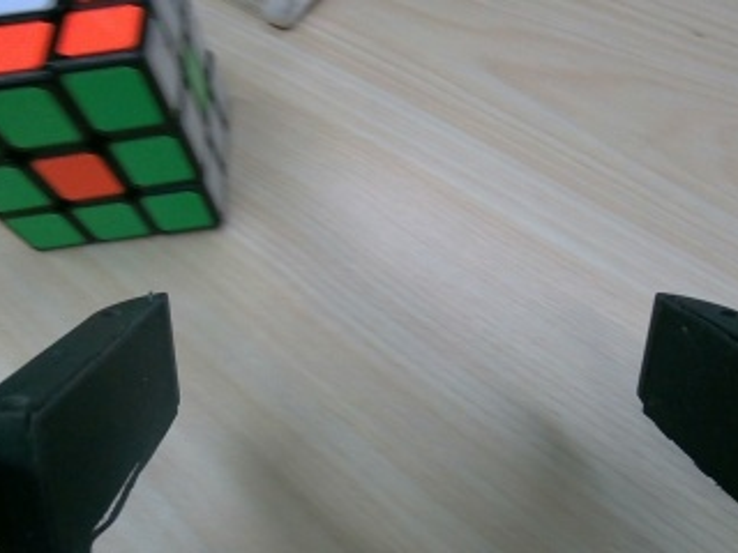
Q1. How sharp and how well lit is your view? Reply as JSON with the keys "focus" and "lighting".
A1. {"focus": "somewhat soft", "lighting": "bright"}

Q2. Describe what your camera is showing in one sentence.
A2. A puzzle cube with green and orange-red tiles sits at the upper left of a light wood-grain surface, with two dark gripper fingers at the lower left and right and part of a greyish object at the top edge.

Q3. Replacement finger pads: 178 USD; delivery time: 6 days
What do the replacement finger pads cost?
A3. The replacement finger pads cost 178 USD.

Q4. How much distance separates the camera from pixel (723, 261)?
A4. 13.4 centimeters

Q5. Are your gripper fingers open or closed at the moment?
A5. Open, holding nothing

